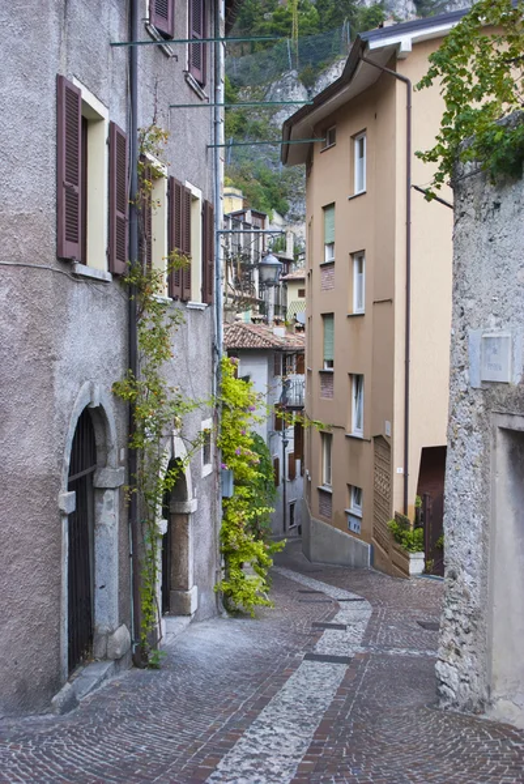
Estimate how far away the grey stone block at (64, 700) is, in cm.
769.5
